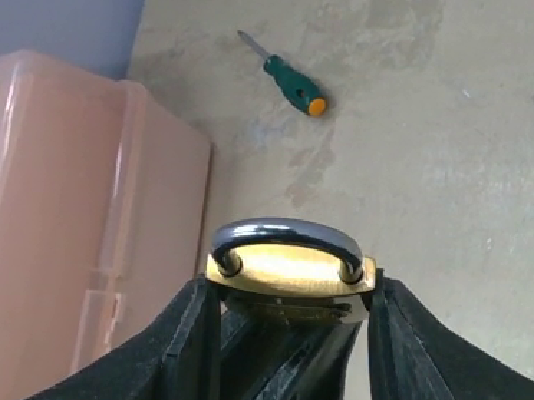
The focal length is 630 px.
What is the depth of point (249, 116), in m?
0.603
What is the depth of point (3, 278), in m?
0.421
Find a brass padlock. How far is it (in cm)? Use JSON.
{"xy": [293, 270], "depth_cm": 13.8}
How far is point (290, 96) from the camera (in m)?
0.549
